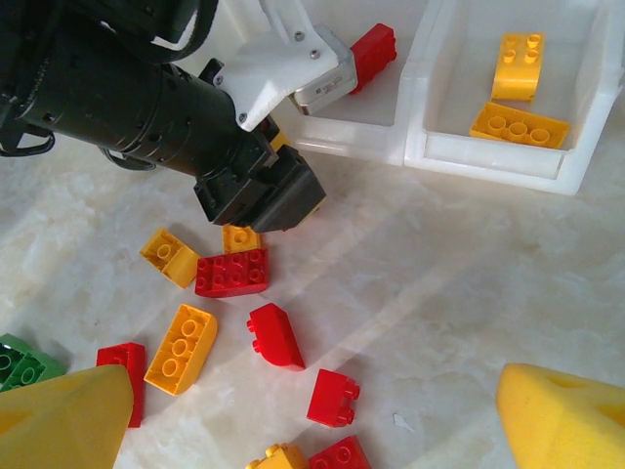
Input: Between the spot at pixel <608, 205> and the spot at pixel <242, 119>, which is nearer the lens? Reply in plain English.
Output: The spot at pixel <242, 119> is closer to the camera.
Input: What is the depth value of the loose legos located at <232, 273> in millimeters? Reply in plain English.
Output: The loose legos located at <232, 273> sits about 310 millimeters away.
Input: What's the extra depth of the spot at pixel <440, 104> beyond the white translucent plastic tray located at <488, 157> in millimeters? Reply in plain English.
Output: My estimate is 62 millimeters.
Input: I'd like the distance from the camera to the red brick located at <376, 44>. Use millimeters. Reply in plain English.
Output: Roughly 356 millimeters from the viewpoint.
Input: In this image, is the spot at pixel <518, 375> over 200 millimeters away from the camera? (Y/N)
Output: N
